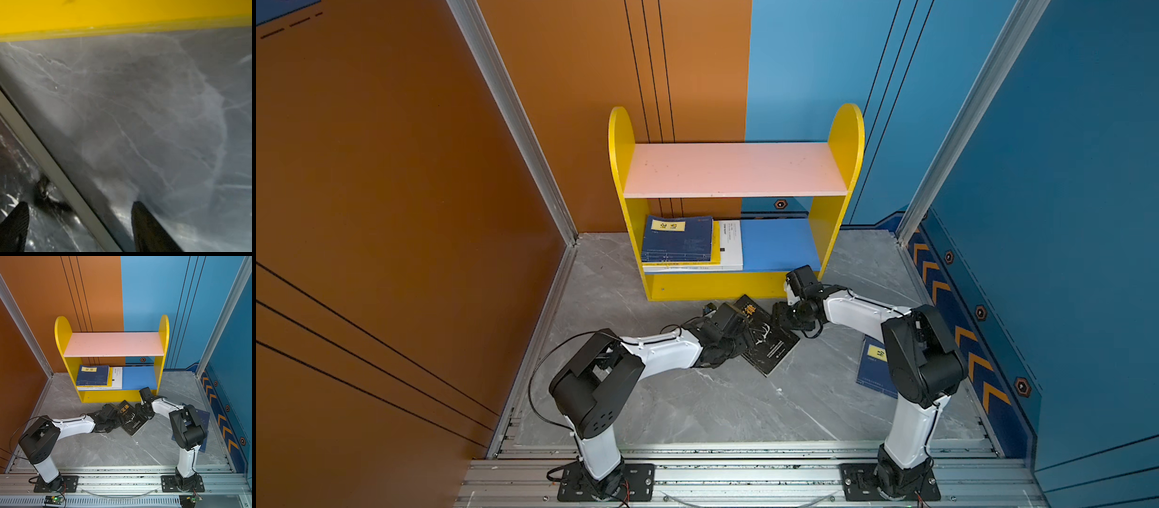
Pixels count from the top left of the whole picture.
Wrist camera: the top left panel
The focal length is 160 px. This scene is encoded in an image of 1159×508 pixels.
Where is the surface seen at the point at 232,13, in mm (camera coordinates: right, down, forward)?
(45, -48, 88)

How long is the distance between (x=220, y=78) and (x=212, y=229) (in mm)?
79

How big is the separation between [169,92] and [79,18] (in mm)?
64

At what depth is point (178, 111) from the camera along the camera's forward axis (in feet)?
0.341

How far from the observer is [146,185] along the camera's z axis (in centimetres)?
11.0

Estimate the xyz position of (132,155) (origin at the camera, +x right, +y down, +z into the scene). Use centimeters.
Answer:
(0.2, 1.7, 10.7)

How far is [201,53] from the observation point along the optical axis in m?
0.100

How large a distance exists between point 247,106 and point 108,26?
0.266 feet

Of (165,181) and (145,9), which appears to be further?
(165,181)

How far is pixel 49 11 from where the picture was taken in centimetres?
8.4

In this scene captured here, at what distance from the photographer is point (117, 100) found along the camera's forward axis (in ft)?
0.336

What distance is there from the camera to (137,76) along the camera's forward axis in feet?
0.330

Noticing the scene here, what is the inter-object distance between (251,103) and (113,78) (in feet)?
0.229

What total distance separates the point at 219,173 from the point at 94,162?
69mm

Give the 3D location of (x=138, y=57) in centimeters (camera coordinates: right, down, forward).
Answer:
(0.6, -3.7, 9.9)

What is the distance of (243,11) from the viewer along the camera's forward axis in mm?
88

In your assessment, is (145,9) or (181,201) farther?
(181,201)

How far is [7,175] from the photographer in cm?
9.2

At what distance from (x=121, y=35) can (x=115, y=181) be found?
0.274 ft

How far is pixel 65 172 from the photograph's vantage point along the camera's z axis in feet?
0.360

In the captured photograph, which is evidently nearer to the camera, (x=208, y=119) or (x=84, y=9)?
(x=84, y=9)
